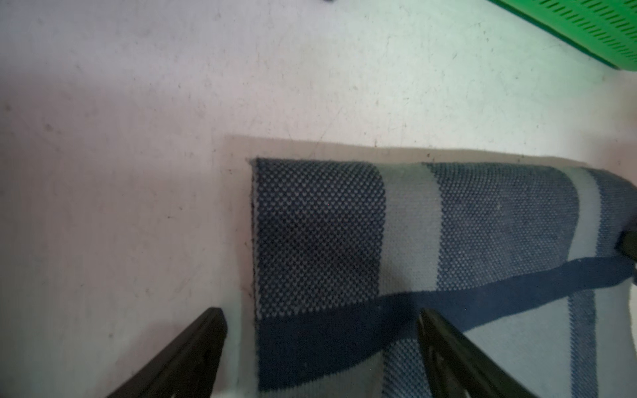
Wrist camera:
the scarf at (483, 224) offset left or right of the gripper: Right by 3 inches
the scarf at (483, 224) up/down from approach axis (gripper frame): Up by 1 inch
